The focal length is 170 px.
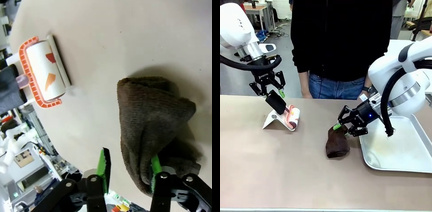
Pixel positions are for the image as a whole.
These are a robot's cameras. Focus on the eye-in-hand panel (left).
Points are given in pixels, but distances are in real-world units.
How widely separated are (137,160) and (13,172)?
20.301 ft

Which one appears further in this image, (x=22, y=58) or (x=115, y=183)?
(x=115, y=183)

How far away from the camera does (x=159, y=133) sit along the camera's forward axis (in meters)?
0.12

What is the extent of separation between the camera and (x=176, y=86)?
15.1 centimetres

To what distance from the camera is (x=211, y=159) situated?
0.503ft

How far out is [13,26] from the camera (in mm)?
480

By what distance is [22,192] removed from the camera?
4834 millimetres

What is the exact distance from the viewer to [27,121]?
215.9 cm

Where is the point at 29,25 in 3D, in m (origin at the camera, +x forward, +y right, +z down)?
(0.363, -0.200, -0.205)

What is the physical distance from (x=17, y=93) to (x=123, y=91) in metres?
0.25

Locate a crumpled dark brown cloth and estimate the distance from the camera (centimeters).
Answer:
[153,115], 11.6 centimeters

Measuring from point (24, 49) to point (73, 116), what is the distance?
190mm

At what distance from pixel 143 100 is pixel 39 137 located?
6.659ft

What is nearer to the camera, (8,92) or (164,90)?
(164,90)

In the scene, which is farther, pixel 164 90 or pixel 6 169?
pixel 6 169

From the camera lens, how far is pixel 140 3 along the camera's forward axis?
0.14m

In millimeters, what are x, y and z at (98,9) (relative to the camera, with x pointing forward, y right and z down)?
(181, -12, -118)

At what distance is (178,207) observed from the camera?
9.43 inches

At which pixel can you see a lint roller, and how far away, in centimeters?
[46,71], 28.3 centimeters
